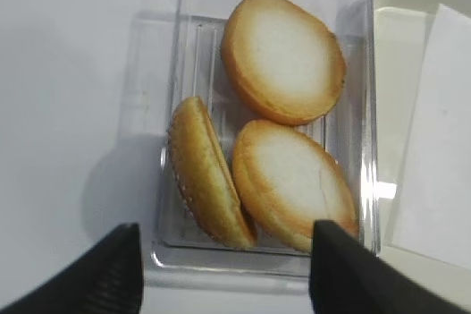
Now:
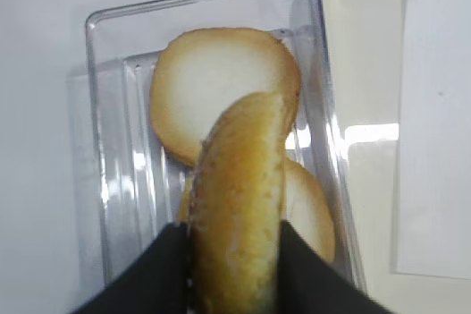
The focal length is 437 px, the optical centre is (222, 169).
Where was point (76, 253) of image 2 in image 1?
[111, 174]
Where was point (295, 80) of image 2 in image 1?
[341, 70]
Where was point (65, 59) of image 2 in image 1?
[135, 1]
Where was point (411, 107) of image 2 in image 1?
[422, 118]
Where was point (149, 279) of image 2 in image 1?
on the gripper
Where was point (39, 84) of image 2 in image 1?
[105, 16]
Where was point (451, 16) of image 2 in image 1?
[462, 56]
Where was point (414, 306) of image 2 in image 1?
hidden
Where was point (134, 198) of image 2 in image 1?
hidden
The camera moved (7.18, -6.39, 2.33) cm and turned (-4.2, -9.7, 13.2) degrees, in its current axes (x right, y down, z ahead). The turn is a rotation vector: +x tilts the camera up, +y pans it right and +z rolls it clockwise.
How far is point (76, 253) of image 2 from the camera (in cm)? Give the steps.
Match in image 1: (111, 174)
Lens distortion: small
Without the rotation = (111, 174) rotated by (4.2, 9.7, -13.2) degrees = (187, 159)
Disparity in x = 187 - 76 = 111 px
Pixels from centre = 187 - 222 = -35 px
Depth = (focal length * move right - pixels from centre * move ahead) / disparity = (437 * 7.18 - (-35) * 2.33) / 111 = (3137.66 - (-81.55)) / 111 = 3219.21 / 111 = 29.0 cm
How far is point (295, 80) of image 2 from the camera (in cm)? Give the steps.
Match in image 1: (341, 70)
Lens distortion: small
Without the rotation = (341, 70) rotated by (4.2, 9.7, -13.2) degrees = (396, -7)
Disparity in x = 396 - 295 = 101 px
Pixels from centre = 396 - 222 = 174 px
Depth = (focal length * move right - pixels from centre * move ahead) / disparity = (437 * 7.18 - 174 * 2.33) / 101 = (3137.66 - 405.42) / 101 = 2732.24 / 101 = 27.1 cm
